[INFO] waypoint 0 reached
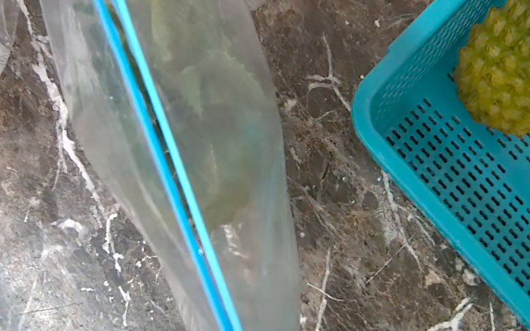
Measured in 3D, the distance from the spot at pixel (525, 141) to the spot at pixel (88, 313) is 17 inches.
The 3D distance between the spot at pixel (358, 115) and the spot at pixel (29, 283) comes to 12 inches.
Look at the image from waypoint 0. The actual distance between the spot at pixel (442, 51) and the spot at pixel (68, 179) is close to 14 inches.
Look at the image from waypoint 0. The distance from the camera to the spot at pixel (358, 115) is 13 inches.
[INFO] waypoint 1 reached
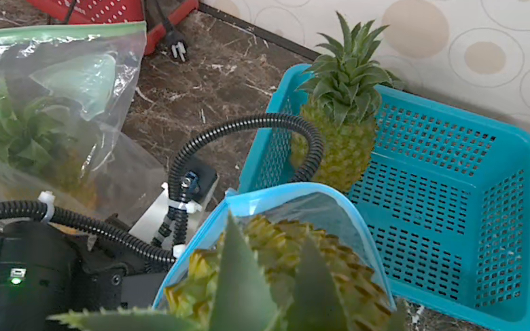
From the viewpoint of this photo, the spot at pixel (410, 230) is 26 inches away.
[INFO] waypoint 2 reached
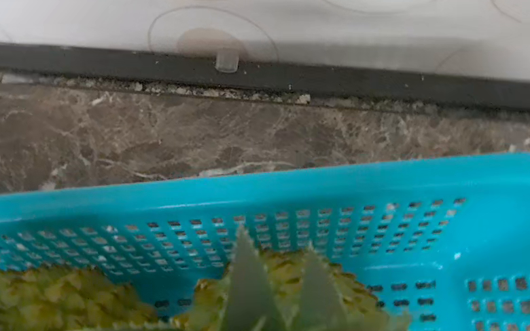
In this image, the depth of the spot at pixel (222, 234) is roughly 9 inches.
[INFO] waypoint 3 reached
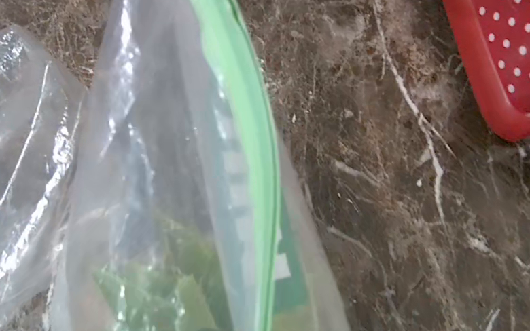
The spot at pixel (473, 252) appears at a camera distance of 16 inches.
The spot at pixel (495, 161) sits 16 inches from the camera.
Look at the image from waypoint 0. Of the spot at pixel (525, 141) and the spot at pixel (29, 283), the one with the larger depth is the spot at pixel (525, 141).
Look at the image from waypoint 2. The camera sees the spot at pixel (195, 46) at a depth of 14 inches.
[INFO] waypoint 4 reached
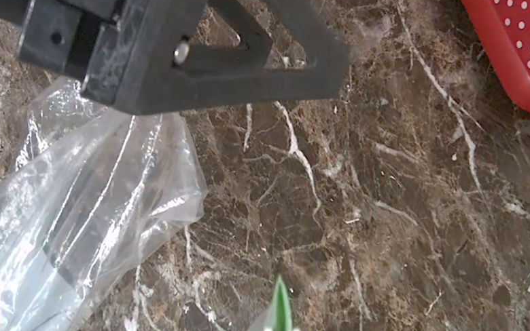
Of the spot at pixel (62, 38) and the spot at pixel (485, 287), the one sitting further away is the spot at pixel (485, 287).
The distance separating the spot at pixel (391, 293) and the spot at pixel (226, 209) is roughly 6 inches.
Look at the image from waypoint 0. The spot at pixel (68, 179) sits 16 inches from the camera.
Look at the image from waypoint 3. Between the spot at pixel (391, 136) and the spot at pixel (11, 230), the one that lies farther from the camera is the spot at pixel (391, 136).
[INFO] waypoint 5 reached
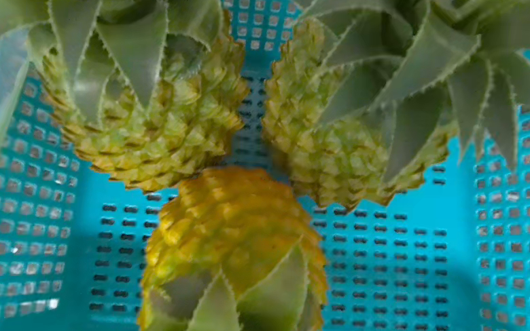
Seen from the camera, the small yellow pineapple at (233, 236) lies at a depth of 8 inches.
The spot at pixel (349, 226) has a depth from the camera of 13 inches.
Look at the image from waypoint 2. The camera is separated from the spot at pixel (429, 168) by 8 inches.
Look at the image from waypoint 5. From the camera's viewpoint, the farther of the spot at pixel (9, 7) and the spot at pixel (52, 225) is the spot at pixel (52, 225).
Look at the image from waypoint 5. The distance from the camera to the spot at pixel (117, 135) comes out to 8 inches.
